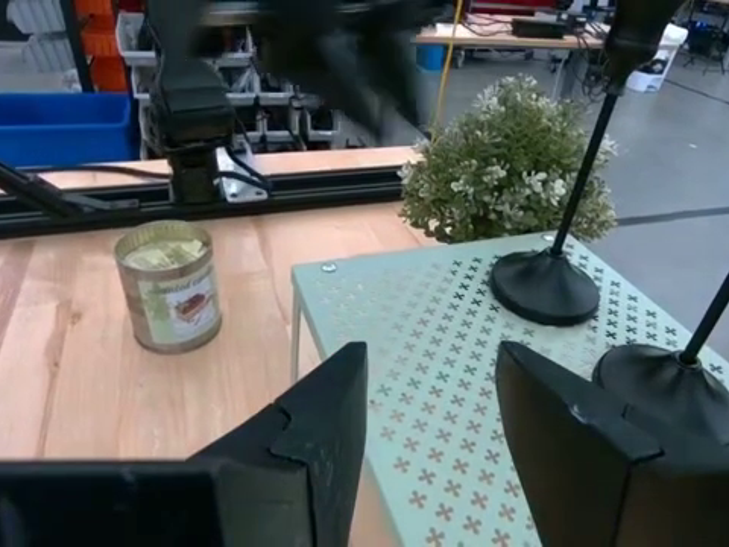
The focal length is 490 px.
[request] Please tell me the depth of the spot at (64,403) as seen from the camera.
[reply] About 1.3 ft
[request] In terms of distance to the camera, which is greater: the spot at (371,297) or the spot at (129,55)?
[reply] The spot at (129,55)
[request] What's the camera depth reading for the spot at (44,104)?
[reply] About 6.9 ft
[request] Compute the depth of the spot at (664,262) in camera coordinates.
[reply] About 7.0 ft
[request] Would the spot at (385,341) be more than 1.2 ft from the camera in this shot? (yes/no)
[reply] No
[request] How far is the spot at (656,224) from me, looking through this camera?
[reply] About 7.9 ft
